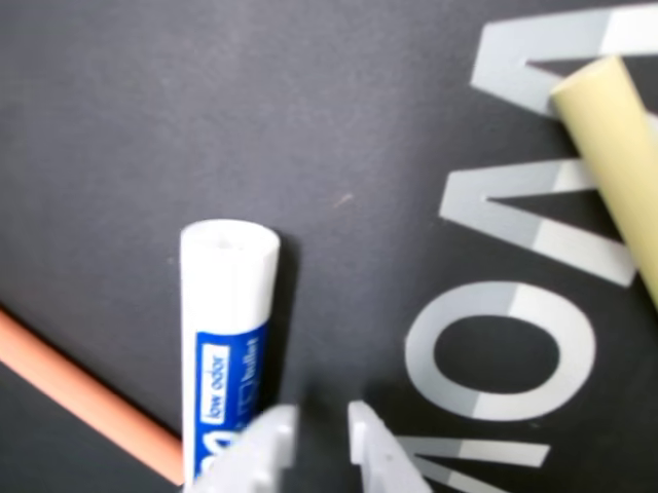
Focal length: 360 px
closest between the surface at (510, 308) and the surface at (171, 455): surface at (510, 308)
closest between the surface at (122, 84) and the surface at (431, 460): surface at (122, 84)
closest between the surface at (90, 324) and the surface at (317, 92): surface at (317, 92)
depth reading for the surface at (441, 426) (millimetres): 91
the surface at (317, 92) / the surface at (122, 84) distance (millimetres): 41
